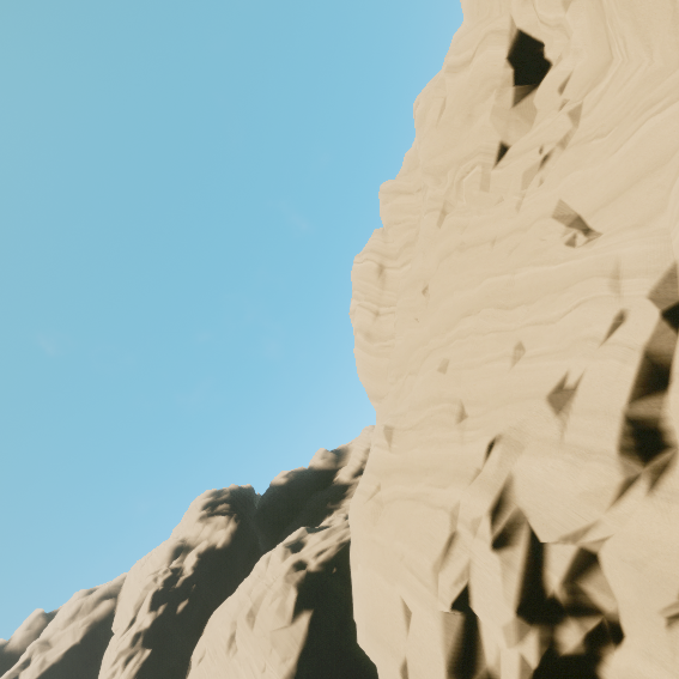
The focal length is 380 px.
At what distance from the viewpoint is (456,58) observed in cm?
1693

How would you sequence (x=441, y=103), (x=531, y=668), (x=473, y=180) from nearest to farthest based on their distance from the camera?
(x=531, y=668) → (x=473, y=180) → (x=441, y=103)

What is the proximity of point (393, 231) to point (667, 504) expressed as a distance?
67.0 ft

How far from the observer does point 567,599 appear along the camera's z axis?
8.66m

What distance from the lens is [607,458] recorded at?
809 cm

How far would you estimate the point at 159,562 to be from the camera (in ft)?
232

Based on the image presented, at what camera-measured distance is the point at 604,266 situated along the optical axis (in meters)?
10.1

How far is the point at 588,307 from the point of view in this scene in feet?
31.5

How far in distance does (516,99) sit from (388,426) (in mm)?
14029

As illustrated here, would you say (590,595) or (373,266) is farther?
(373,266)

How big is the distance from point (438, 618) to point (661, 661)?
4583 millimetres

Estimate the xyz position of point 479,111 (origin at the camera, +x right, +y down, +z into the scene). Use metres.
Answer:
(6.00, -9.73, 15.92)

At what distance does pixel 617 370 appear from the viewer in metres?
8.73

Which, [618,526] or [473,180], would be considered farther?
[473,180]

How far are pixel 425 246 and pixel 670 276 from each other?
11616 mm

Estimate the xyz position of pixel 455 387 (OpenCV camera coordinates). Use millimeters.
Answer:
(3802, 1526, 12475)

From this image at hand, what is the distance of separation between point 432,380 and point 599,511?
6.21 meters

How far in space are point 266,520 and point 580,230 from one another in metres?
82.9

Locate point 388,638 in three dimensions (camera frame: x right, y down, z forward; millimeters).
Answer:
(1399, 8360, 11027)

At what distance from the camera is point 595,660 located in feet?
29.0

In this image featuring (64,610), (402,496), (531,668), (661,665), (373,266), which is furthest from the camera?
(64,610)

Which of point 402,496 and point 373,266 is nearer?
point 402,496

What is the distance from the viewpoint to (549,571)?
8.75m
